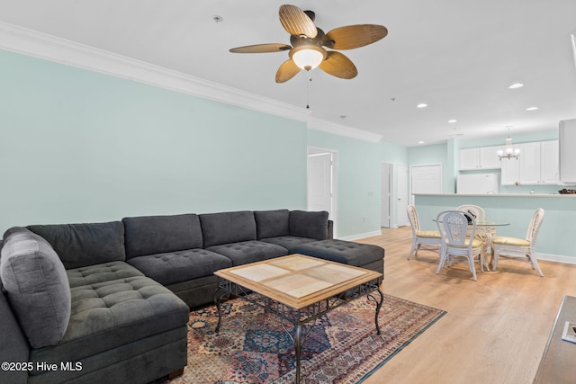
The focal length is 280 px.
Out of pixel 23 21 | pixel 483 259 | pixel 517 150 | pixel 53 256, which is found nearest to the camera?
pixel 53 256

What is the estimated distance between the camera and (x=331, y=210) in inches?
243

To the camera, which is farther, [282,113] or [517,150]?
[517,150]

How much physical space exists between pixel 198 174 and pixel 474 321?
350 centimetres

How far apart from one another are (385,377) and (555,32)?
3289 mm

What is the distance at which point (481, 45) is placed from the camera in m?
2.79

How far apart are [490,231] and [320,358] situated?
147 inches

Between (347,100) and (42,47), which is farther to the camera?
(347,100)

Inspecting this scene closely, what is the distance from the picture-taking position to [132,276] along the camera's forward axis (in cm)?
233

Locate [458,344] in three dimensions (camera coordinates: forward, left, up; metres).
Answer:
(2.17, -1.32, -1.19)

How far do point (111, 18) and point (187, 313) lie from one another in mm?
2499

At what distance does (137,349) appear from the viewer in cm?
161

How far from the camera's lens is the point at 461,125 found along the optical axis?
6.11 m

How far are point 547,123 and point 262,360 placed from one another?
291 inches

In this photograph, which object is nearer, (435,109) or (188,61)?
(188,61)

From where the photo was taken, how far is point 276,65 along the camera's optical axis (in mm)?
3254

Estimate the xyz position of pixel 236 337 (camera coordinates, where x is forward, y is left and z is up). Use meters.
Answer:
(2.24, 0.41, -1.17)

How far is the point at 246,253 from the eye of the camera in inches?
124

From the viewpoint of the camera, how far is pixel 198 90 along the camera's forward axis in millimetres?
3797

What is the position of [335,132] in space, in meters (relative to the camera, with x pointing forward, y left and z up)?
(6.17, -1.04, 1.31)

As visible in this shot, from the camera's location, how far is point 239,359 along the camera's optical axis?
6.43 feet

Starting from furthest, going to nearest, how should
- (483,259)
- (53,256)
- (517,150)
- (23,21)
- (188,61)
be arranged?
(517,150) → (483,259) → (188,61) → (23,21) → (53,256)

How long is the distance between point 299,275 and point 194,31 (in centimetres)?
237
